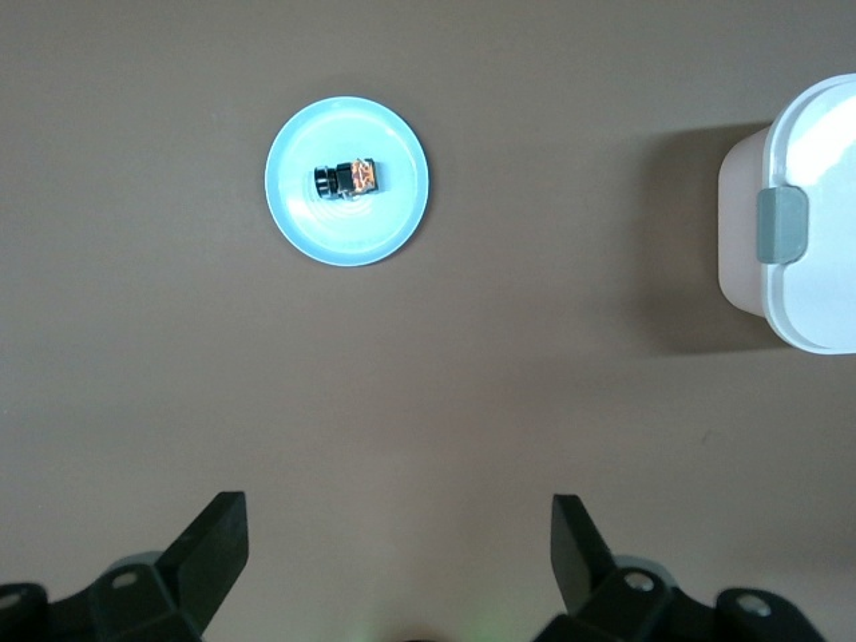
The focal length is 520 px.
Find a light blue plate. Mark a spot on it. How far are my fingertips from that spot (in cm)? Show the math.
Where the fingertips would meet: pixel (399, 522), depth ≈ 16.4 cm
Light blue plate: pixel (331, 133), depth ≈ 58.3 cm
Ahead = object depth − fingertip depth = 58.3 − 16.4 = 41.9 cm
Right of the fingertips ≈ -10.4 cm
Down from the fingertips ≈ -28.1 cm
Straight-line distance = √(ahead² + right² + down²) = √(41.9² + (-10.4)² + (-28.1)²) = 51.5 cm
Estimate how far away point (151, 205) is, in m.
0.61
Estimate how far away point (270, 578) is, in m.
0.68
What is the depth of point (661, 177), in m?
0.59
